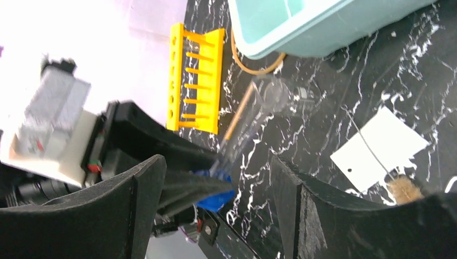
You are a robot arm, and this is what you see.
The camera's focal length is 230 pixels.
If I poke the teal bin seen at <303, 28> on its right side, will it slide toward the centre of the photo?
yes
If you faced the camera, which of your ears, left or right, would be farther from the teal bin seen at <303, 28>?
right
